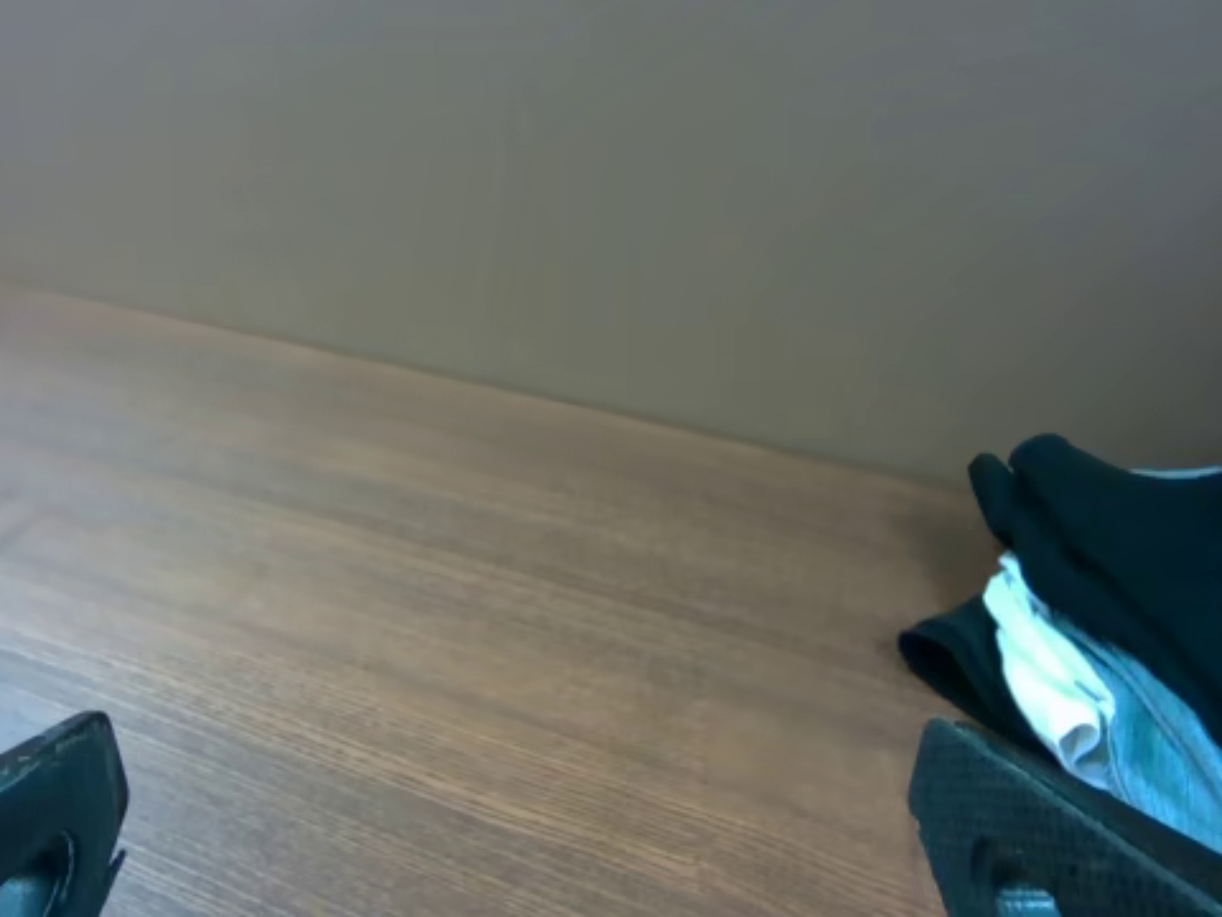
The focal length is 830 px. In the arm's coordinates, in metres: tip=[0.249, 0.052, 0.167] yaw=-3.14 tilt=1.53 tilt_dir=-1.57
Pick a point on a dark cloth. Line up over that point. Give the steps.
Dark cloth: at (948, 648)
Where the gripper would land: below the image
Error right in the image ≈ 0.214 m
Error up in the image ≈ 0.244 m
Image right, in the arm's axes = (cos(yaw), sin(yaw)) = (cos(-3.14), sin(-3.14)) = (-1.000, -0.002)
Image up, in the arm's axes = (-sin(yaw), cos(yaw)) = (0.002, -1.000)
Move = error right * image right + error up * image up = 0.214 * (-1.000, -0.002) + 0.244 * (0.002, -1.000) = (-0.214, -0.244) m
New position = tip + move = (0.249, 0.052) + (-0.214, -0.244) = (0.035, -0.192) m
Length of the move = sqrt((-0.214)^2 + (-0.244)^2) = 0.325 m
Lined up to begin with (within 0.02 m)? 0.325 >= 0.02, so no
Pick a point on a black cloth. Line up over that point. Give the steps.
Black cloth: at (1197, 569)
Where the gripper would land: below the image
Error right in the image ≈ 0.321 m
Error up in the image ≈ 0.253 m
Image right, in the arm's axes = (cos(yaw), sin(yaw)) = (cos(-3.14), sin(-3.14)) = (-1.000, -0.002)
Image up, in the arm's axes = (-sin(yaw), cos(yaw)) = (0.002, -1.000)
Move = error right * image right + error up * image up = 0.321 * (-1.000, -0.002) + 0.253 * (0.002, -1.000) = (-0.320, -0.254) m
New position = tip + move = (0.249, 0.052) + (-0.320, -0.254) = (-0.071, -0.202) m
Length of the move = sqrt((-0.320)^2 + (-0.254)^2) = 0.409 m
Lined up to begin with (within 0.02 m)? 0.409 >= 0.02, so no
